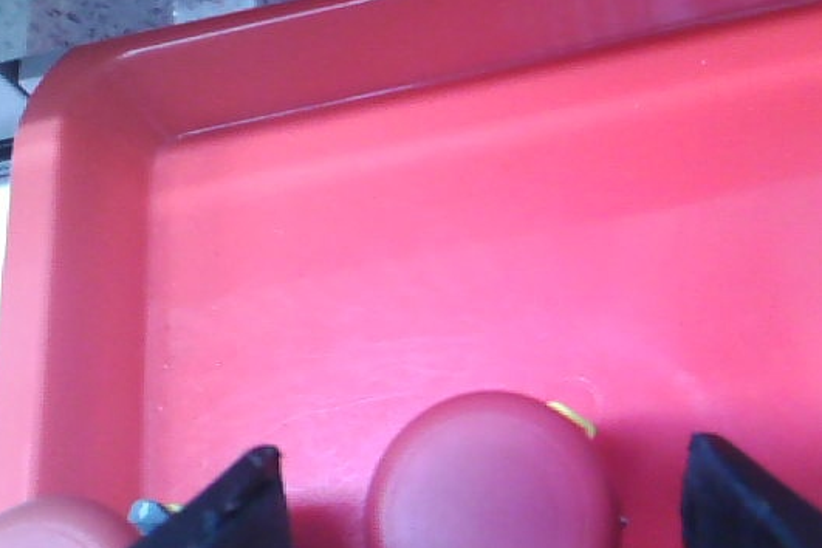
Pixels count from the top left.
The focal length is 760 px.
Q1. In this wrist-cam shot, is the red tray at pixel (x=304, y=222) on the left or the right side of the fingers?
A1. Hmm, left.

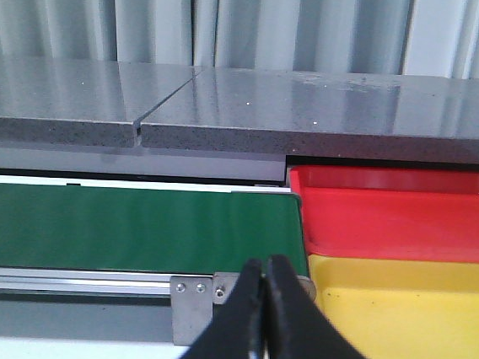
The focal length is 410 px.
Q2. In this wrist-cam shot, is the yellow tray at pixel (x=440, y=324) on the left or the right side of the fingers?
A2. Hmm, right.

